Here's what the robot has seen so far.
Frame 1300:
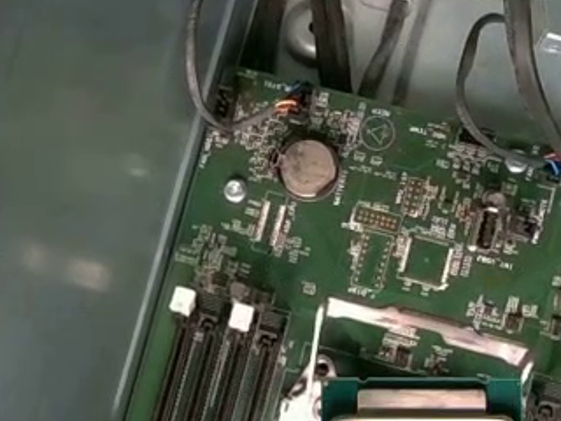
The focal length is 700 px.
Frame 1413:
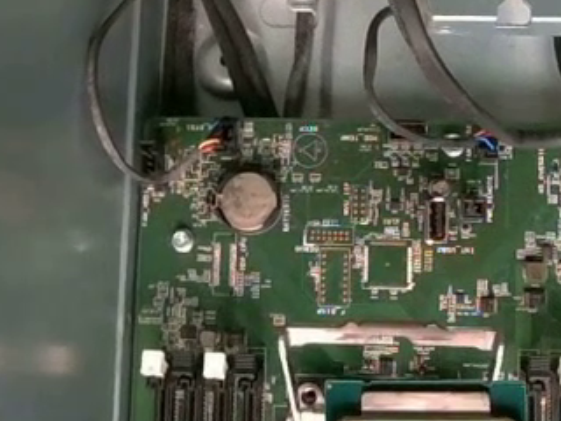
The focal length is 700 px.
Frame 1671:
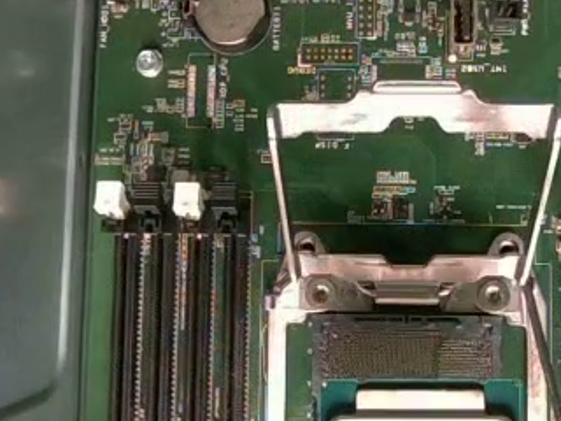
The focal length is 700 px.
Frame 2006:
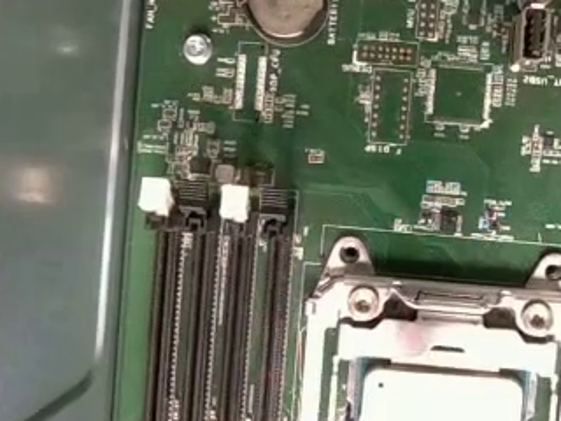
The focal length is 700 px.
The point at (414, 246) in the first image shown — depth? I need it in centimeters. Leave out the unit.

24.2

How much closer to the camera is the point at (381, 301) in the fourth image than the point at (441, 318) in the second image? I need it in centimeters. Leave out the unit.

5.2

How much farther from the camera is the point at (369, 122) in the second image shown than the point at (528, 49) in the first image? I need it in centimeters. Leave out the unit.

7.2

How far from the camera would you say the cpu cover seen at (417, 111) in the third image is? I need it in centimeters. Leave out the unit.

13.8

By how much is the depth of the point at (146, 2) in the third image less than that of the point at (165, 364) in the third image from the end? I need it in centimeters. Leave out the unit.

3.3

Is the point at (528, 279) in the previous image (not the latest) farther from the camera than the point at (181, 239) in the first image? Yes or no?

No

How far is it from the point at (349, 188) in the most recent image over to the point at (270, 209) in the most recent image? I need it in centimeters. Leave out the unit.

2.6

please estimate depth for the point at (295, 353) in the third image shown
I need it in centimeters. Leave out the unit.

19.2

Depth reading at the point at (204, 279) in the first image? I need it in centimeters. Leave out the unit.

25.4

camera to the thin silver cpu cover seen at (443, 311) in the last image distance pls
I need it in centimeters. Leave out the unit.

18.0

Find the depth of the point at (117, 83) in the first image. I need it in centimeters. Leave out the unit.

18.5

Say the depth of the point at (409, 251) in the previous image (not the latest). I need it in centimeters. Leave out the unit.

19.0

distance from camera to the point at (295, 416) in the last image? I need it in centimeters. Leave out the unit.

19.3

